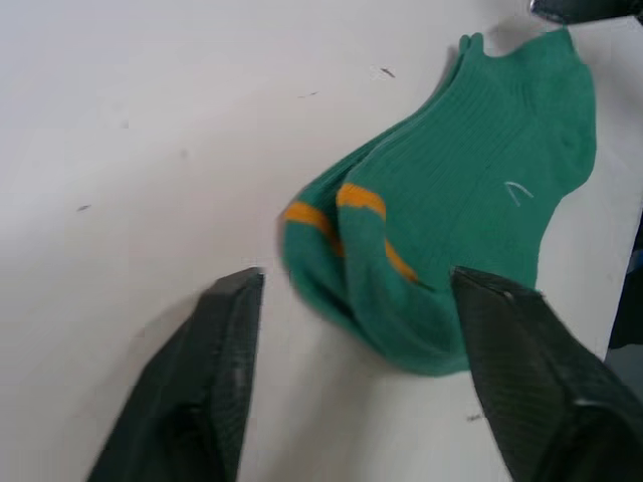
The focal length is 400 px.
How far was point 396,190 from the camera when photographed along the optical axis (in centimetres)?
13.0

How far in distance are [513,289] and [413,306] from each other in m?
0.034

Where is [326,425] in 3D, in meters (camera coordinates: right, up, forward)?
(0.001, -0.049, 0.104)

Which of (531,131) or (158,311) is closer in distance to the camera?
(158,311)

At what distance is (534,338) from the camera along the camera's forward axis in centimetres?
6.6

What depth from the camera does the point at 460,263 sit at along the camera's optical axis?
0.134 meters

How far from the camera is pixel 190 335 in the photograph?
0.220 ft

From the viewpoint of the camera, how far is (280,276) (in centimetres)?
11.5

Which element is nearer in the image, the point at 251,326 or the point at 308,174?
the point at 251,326

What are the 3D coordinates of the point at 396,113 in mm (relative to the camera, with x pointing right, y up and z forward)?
(35, 59, 185)

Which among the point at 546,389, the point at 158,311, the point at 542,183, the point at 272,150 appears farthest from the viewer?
the point at 542,183

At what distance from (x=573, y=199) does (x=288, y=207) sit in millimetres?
190

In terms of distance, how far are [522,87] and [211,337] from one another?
0.709 ft

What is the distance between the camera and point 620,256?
225 mm

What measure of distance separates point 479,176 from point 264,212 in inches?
3.69

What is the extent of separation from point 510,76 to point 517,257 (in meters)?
0.113

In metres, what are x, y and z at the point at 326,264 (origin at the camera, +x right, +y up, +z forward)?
(0.001, -0.008, 0.120)

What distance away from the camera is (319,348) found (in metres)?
0.113

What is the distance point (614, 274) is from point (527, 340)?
194 millimetres

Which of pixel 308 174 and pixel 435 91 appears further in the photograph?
pixel 435 91

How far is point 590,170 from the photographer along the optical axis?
21.9 cm

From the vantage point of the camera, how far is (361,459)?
0.105 m

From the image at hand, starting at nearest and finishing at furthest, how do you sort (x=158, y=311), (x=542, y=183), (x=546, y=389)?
(x=546, y=389)
(x=158, y=311)
(x=542, y=183)
